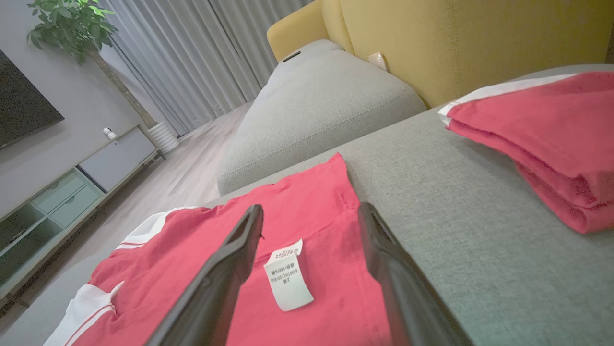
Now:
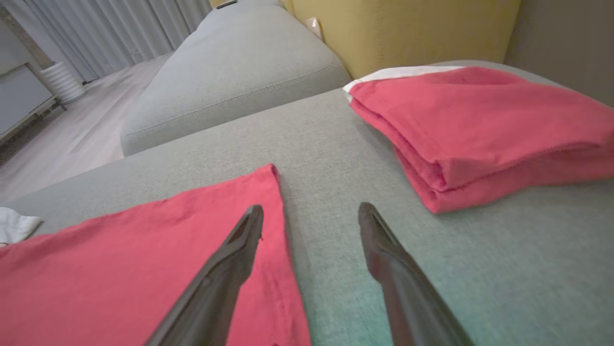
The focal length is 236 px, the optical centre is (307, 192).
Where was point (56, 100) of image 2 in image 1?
[158, 152]
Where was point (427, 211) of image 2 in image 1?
[571, 231]
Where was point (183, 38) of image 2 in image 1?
[254, 90]
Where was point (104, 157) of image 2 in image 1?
[196, 196]
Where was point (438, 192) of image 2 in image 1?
[585, 209]
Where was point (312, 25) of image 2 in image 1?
[377, 59]
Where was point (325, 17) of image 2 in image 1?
[390, 50]
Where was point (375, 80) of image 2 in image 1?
[473, 100]
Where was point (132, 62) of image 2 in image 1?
[214, 116]
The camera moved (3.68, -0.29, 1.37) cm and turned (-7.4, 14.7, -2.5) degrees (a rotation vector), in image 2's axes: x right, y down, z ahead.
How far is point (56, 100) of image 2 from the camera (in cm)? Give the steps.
Same point in image 1: (158, 152)
Lens distortion: too large to triangulate
Depth by eye ≈ 226.1 cm
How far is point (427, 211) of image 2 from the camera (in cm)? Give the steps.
Same point in image 1: (571, 231)
Lens distortion: too large to triangulate
Depth by eye ≈ 15.4 cm
